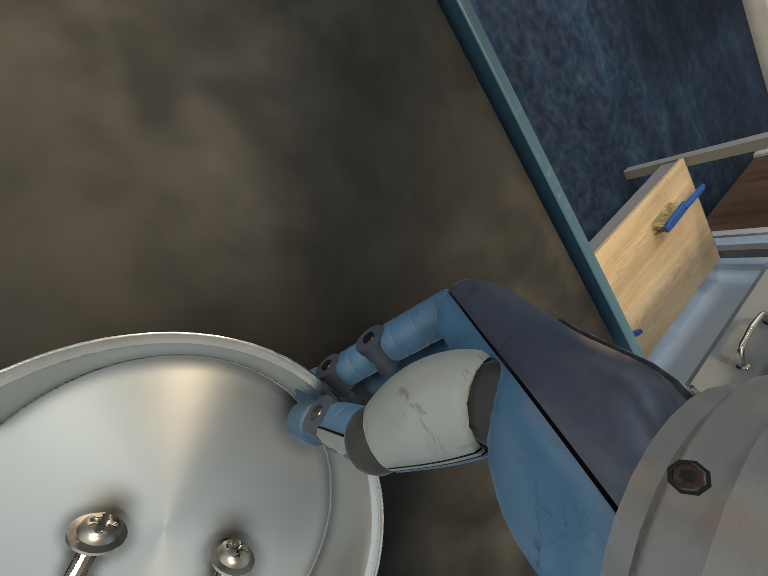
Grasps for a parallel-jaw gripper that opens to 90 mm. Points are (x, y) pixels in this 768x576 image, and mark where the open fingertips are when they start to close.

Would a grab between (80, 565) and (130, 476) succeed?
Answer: Yes

